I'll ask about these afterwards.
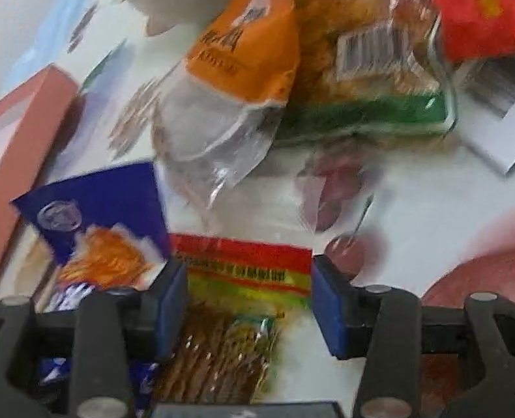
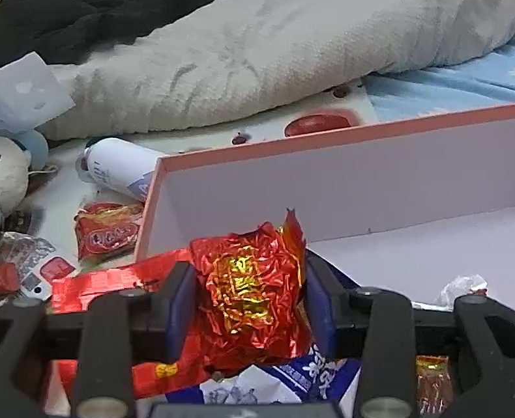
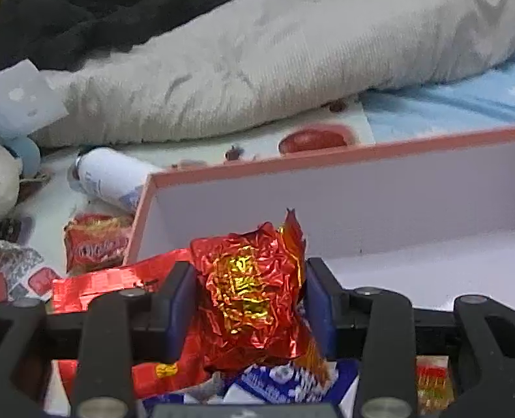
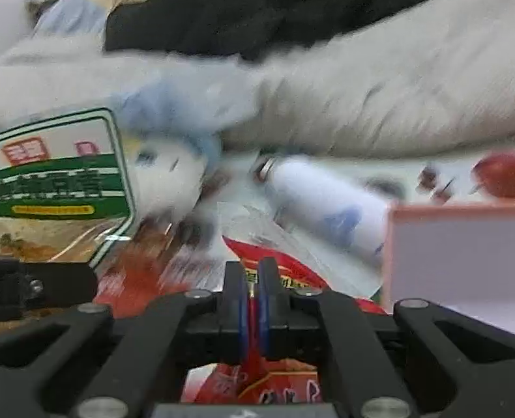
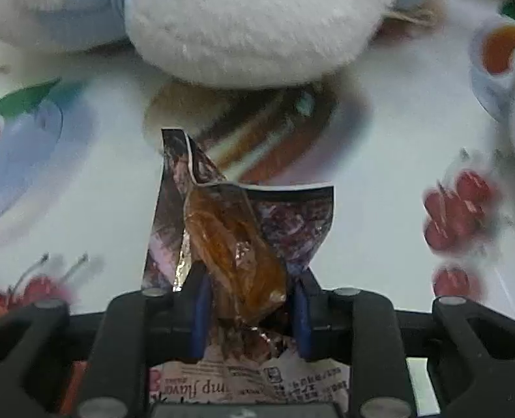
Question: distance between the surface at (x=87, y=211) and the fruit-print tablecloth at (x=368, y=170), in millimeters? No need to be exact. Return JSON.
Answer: {"answer_mm": 129}

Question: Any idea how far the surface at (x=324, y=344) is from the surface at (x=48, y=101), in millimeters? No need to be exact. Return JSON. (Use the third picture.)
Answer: {"answer_mm": 530}

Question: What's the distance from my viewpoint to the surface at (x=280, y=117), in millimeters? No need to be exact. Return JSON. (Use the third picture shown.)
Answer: {"answer_mm": 611}

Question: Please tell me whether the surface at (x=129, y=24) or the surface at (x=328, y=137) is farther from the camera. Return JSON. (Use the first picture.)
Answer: {"answer": "surface at (x=129, y=24)"}

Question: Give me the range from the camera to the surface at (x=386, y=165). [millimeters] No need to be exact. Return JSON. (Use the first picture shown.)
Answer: {"answer_mm": 178}

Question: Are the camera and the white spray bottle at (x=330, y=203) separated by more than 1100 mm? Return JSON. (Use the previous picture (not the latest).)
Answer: {"answer": false}

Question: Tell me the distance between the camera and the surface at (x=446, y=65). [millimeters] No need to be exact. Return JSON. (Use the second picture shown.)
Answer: {"answer_mm": 652}

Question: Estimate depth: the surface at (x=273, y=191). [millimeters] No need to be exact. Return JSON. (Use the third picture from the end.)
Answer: {"answer_mm": 391}

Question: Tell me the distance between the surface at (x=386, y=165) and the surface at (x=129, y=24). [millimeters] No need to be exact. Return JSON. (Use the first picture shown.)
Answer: {"answer_mm": 313}

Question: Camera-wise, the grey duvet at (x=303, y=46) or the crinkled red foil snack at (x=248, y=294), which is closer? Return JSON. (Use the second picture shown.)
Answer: {"answer": "crinkled red foil snack"}

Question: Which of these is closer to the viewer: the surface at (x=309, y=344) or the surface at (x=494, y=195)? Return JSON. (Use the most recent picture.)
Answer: {"answer": "surface at (x=309, y=344)"}

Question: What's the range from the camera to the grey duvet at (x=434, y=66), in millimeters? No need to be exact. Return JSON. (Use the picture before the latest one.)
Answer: {"answer_mm": 608}

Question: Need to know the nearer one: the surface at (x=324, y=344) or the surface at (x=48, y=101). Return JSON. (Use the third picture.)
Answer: {"answer": "surface at (x=324, y=344)"}

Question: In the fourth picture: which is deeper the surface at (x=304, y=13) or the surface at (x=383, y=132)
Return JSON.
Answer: {"answer": "surface at (x=304, y=13)"}

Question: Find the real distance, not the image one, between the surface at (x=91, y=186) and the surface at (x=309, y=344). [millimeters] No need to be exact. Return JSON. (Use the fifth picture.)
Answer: {"answer_mm": 155}

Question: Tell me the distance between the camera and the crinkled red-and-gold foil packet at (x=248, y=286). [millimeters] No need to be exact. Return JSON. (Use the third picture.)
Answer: {"answer_mm": 134}

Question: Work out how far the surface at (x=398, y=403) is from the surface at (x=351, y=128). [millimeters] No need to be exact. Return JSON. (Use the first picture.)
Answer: {"answer_mm": 134}

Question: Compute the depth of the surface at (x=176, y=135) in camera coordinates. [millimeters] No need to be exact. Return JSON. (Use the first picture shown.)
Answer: {"answer_mm": 207}

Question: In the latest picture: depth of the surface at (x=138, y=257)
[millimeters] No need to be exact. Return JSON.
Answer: {"answer_mm": 203}

